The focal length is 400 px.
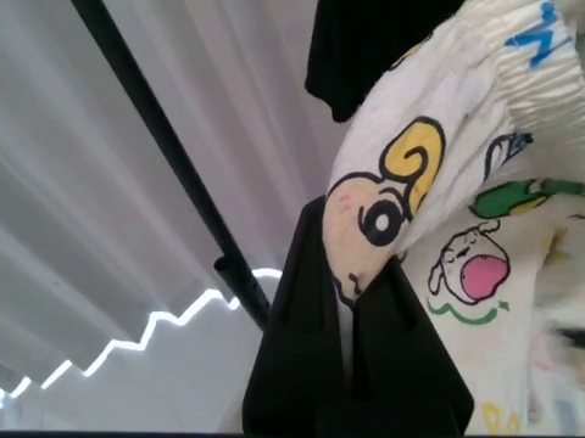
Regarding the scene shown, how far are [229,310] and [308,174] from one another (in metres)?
0.540

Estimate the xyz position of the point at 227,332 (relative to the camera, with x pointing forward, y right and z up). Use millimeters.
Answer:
(1286, -210, -371)

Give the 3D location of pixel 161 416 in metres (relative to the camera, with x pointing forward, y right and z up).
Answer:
(1.143, -0.379, -0.576)

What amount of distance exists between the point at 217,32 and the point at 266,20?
10.3 centimetres

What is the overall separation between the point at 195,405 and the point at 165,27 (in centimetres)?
98.9

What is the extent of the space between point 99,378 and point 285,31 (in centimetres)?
119.0

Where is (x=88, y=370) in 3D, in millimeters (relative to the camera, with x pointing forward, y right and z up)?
(1310, -675, -504)

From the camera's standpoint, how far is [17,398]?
1.302 metres

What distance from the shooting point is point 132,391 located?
1223 mm

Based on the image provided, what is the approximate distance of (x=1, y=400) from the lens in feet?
4.275

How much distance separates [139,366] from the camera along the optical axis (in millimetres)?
1275

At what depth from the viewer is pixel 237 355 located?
1.221 m

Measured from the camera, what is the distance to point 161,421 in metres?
1.133

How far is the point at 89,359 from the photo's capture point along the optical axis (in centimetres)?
133.8

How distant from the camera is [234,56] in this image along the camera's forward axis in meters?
0.831

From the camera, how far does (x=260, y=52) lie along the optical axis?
2.773 feet
